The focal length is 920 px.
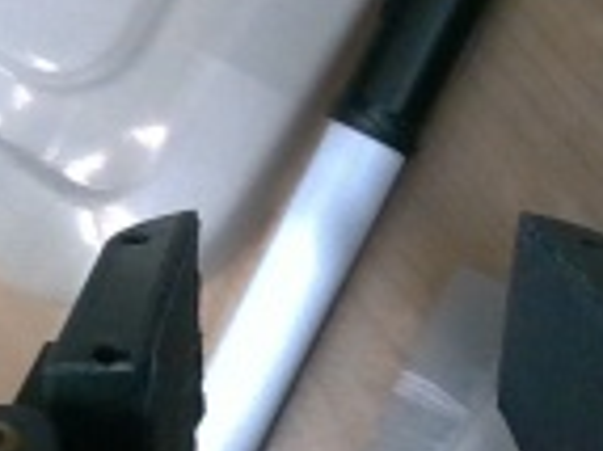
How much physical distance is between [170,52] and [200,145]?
0.064ft

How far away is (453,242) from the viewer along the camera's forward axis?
0.170 m

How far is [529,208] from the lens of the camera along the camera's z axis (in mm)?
167

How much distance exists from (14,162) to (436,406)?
0.321ft

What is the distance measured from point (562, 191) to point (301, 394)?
61 mm

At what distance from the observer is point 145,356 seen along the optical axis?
75mm

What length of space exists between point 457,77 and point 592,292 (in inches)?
3.65

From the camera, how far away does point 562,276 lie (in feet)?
0.297

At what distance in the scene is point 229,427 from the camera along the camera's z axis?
0.168m

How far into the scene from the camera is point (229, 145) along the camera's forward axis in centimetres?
17.7

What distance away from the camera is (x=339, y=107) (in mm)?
166

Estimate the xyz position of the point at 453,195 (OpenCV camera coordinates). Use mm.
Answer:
(28, -5, 171)

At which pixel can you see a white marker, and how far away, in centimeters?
(301, 267), 16.6 centimeters

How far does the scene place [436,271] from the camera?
17.1 centimetres

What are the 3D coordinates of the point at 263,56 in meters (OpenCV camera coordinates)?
(-0.007, -0.032, 0.176)
